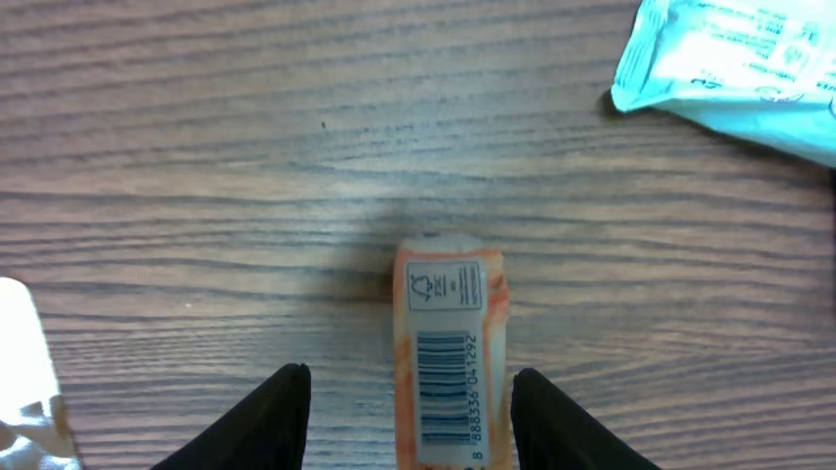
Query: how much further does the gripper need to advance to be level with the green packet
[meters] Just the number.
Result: 0.069
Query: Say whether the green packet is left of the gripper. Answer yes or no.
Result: No.
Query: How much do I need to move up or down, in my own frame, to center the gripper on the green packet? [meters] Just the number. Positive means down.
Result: -0.065
